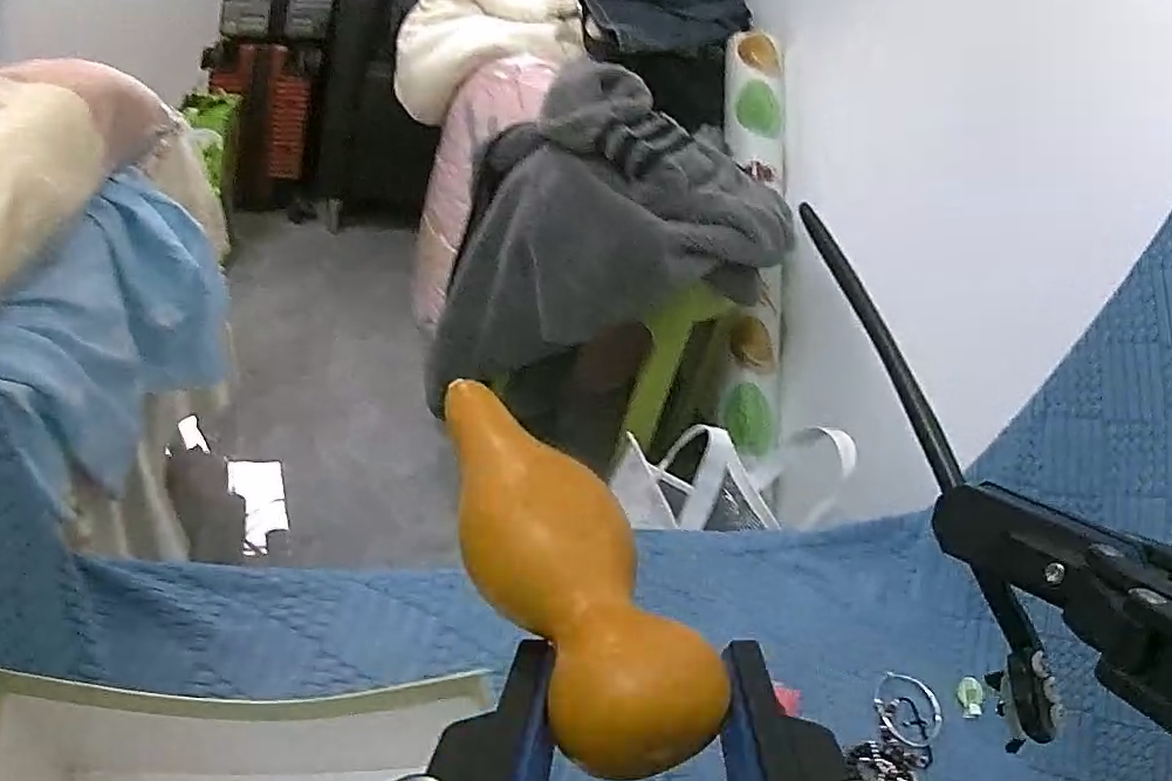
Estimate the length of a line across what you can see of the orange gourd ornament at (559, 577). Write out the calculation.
Actual size ≈ 2.6 cm
Opposite edges: (504, 614), (631, 530)
Apparent size = √((631 - 504)² + (614 - 530)²) = 152 px
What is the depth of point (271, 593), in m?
0.407
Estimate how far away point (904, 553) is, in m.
0.632
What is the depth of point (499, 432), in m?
0.133
